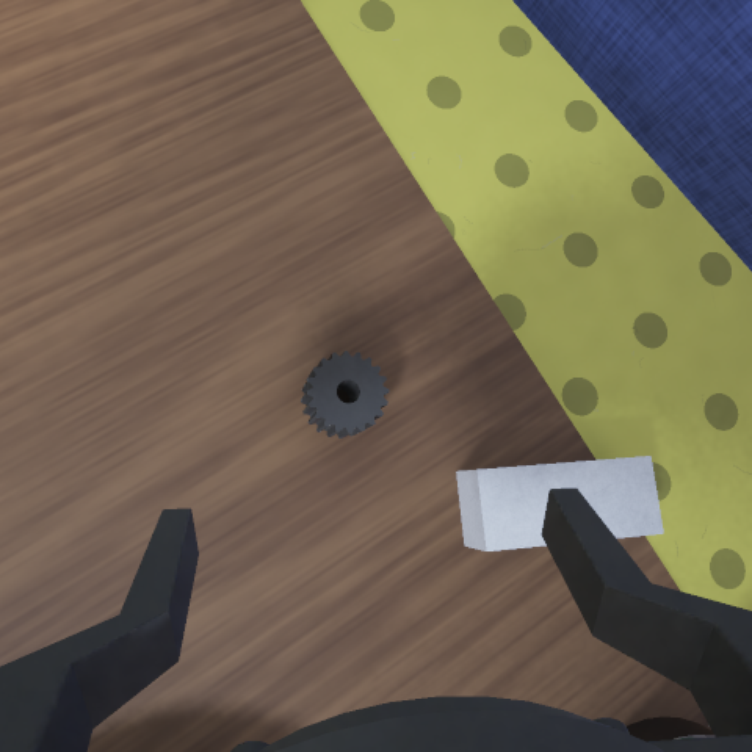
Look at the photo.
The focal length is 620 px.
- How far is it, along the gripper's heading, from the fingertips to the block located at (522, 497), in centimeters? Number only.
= 6
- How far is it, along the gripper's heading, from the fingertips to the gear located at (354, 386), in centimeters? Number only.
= 8
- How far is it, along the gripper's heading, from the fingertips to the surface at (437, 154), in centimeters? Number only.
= 14
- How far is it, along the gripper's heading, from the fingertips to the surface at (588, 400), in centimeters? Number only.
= 9
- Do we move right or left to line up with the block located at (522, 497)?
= right
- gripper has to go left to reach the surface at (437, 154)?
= no
